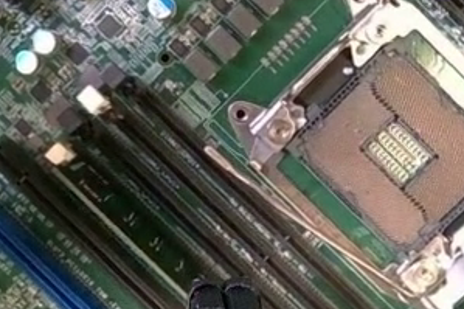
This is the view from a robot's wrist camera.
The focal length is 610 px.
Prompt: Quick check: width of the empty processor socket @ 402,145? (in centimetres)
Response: Roughly 5.9 cm.

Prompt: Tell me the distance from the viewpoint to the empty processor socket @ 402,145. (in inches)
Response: The depth is 8.2 in.

